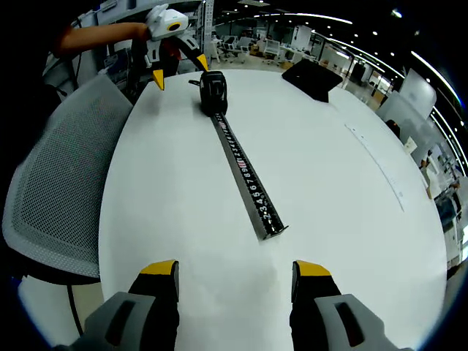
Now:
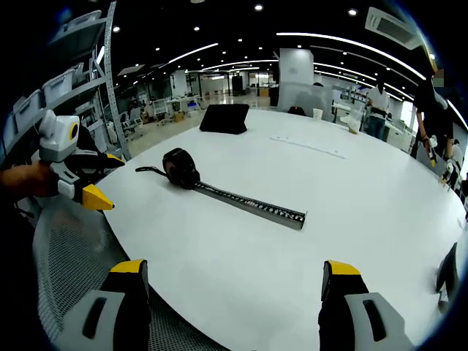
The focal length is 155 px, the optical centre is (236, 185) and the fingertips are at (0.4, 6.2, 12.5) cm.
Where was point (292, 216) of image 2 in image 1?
[267, 215]
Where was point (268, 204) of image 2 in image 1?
[257, 178]
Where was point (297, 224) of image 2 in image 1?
[264, 231]
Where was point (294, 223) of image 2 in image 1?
[261, 227]
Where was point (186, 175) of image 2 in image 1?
[210, 100]
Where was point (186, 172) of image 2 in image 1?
[211, 97]
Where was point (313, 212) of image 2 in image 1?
[294, 231]
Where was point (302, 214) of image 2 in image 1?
[280, 225]
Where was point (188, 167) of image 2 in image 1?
[214, 93]
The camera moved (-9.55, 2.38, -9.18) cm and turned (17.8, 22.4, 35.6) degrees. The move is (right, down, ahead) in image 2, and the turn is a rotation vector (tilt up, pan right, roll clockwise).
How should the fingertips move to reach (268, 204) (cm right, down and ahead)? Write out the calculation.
Match in image 1: (257, 178)
Lens distortion: small
Without the rotation = (257, 178) rotated by (-17.8, -22.4, -35.6) degrees = (206, 233)
Shift in x = 206 - 268 = -62 px
Pixels from centre = 206 - 236 = -30 px
Depth = (focal length * move right - pixels from centre * move ahead) / shift = (155 * (-9.55) - (-30) * (-9.18)) / (-62) = (-1480.25 - 275.4) / (-62) = -1755.65 / (-62) = 28.3 cm
Right of the camera = (x - centre x) * depth / focal length = (268 - 236) * 28.3 / 155 = 5.8 cm
Down from the camera = (y - centre y) * depth / focal length = (204 - 185) * 28.3 / 155 = 3.5 cm
From the fingertips = (right, down, depth) - fingertips = (5.8, 3.5, 28.3) - (0.4, 6.2, 12.5) = (5.4, -2.7, 15.8) cm
Would the fingertips close on that exact spot? no
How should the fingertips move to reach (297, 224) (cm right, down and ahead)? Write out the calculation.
Match in image 1: (264, 231)
Lens distortion: too large to triangulate
Depth ~ 24.7 cm
Right of the camera ~ 10.6 cm
Down from the camera ~ 6.6 cm
From the fingertips = (right, down, depth) - fingertips = (10.6, 6.6, 24.7) - (0.4, 6.2, 12.5) = (10.2, 0.4, 12.2) cm
Would the fingertips close on that exact spot? no
